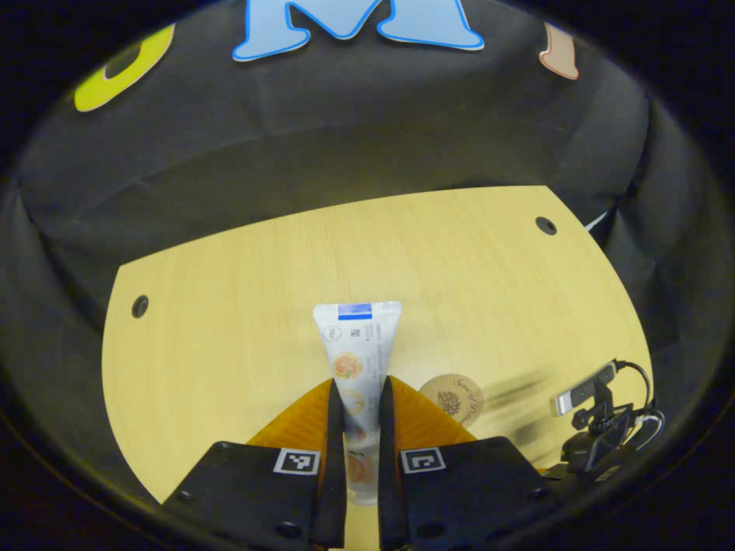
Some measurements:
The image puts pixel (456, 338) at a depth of 0.37 meters.
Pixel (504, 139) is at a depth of 0.45 meters.
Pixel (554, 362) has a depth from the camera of 0.32 meters.
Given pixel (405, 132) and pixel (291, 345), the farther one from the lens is pixel (405, 132).
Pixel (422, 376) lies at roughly 0.33 meters from the camera.
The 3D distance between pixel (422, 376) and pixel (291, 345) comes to 0.21 meters.
